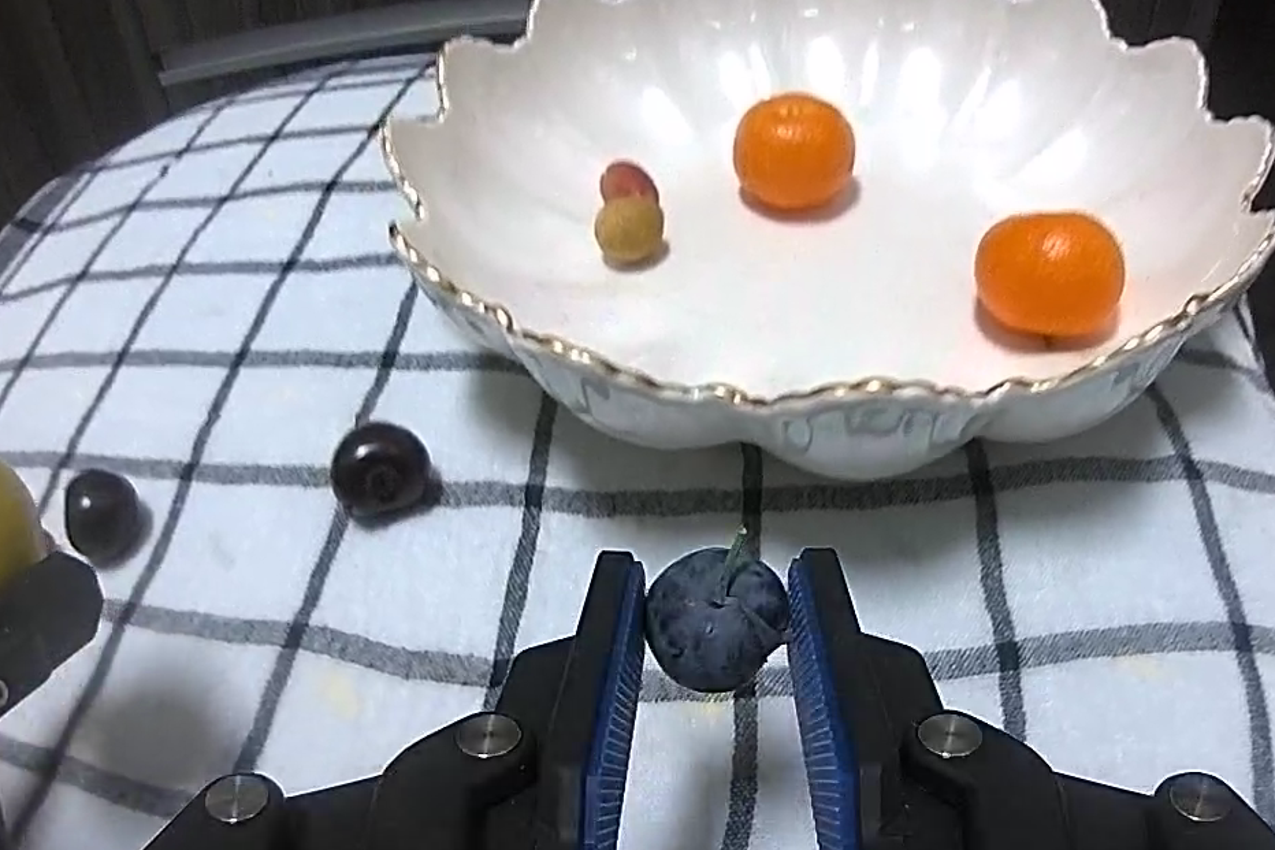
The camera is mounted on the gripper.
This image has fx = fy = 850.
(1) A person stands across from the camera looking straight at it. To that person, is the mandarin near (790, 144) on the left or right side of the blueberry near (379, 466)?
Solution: left
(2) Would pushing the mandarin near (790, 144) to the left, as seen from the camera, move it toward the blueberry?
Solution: yes
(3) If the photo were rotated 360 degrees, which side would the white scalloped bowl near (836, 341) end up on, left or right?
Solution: right
